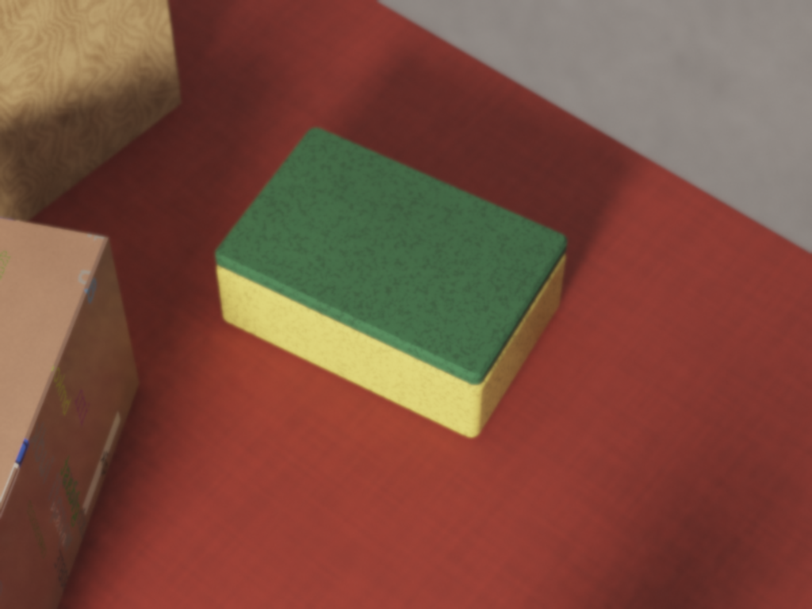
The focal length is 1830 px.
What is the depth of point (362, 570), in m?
0.51
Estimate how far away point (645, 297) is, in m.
0.56
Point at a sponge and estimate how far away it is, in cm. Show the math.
Position in the image: (392, 279)
Endpoints: (249, 208), (534, 344)
Size in pixels = √((534 − 249)² + (344 − 208)²) = 316 px
Real size ≈ 9.3 cm
Depth = focal length × real size ÷ size in pixels = 1830 × 9.3 ÷ 316 = 53.9 cm
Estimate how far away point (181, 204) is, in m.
0.58
